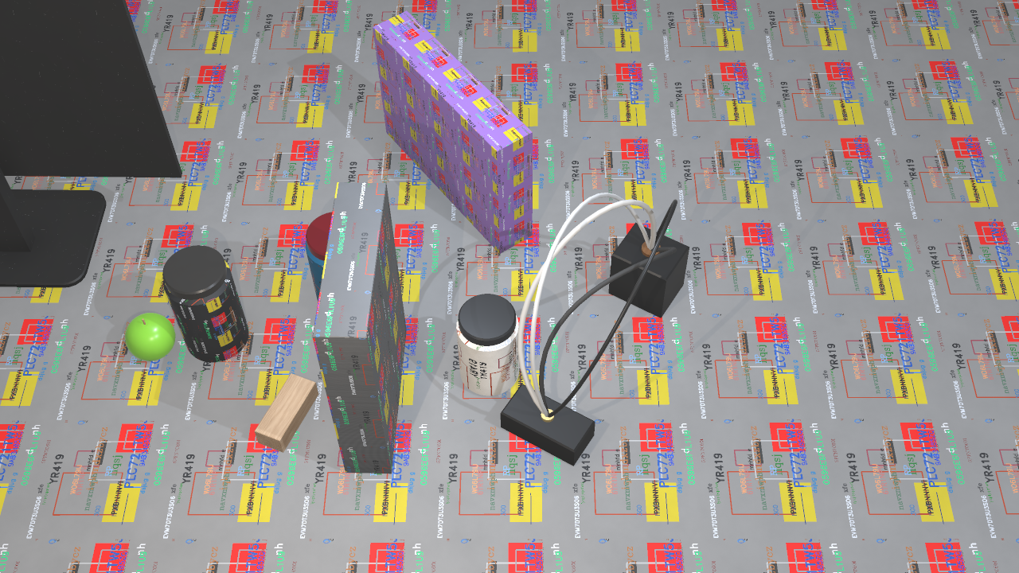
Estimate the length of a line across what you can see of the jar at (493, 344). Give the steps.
Physical span ≈ 7.1 cm
Opposite edges: (458, 344), (517, 344)
Span in the image = 517 − 458 = 59 px
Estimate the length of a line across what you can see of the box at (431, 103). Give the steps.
Physical span ≈ 31.8 cm
Opposite edges: (374, 42), (532, 210)
Span in the image = √((532 − 374)² + (210 − 42)²) = 231 px
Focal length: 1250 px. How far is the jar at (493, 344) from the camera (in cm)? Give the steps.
Depth = focal length × physical span ÷ span in the image = 1250 × 7.1 ÷ 59 = 150.4 cm
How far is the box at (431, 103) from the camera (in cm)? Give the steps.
Depth = focal length × physical span ÷ span in the image = 1250 × 31.8 ÷ 231 = 172.1 cm
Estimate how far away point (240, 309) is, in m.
1.597
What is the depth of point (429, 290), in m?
1.690
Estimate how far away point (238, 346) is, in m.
1.618
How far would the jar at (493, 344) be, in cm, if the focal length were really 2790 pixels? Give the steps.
Depth = focal length × physical span ÷ span in the image = 2790 × 7.1 ÷ 59 = 335.7 cm
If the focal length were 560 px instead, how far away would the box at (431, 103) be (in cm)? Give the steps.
Depth = focal length × physical span ÷ span in the image = 560 × 31.8 ÷ 231 = 77.1 cm
